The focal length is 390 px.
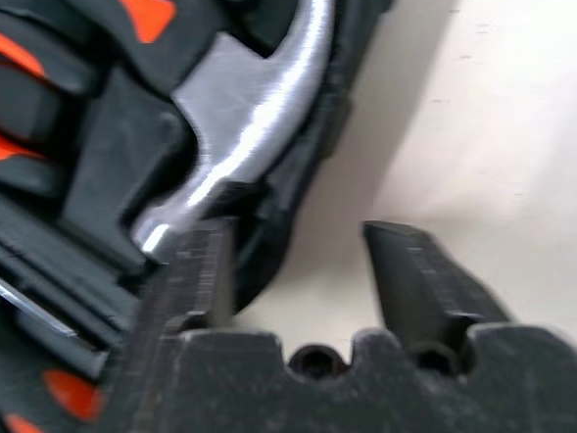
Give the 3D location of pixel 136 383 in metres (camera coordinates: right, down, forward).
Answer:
(-0.026, 0.028, 0.063)

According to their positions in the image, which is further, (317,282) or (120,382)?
(317,282)

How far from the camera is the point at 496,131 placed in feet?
0.363

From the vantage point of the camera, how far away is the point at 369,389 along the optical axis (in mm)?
55

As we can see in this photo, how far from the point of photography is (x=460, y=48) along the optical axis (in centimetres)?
11.3

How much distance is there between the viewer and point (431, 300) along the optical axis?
73 mm

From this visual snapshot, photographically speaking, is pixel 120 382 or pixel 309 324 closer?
pixel 120 382

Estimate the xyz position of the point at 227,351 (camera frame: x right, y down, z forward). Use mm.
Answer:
(-9, 21, 60)

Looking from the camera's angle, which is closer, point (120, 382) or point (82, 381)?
point (120, 382)

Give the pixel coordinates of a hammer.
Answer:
(250, 123)

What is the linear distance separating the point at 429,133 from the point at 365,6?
0.040m

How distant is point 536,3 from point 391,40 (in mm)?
38

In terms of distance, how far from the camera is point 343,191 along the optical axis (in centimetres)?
11.9

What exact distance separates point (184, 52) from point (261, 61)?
20 mm

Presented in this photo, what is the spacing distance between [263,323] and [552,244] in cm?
8.8

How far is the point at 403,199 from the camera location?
4.58 inches

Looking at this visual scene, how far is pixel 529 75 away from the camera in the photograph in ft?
0.356

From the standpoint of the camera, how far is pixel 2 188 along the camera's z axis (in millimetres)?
125
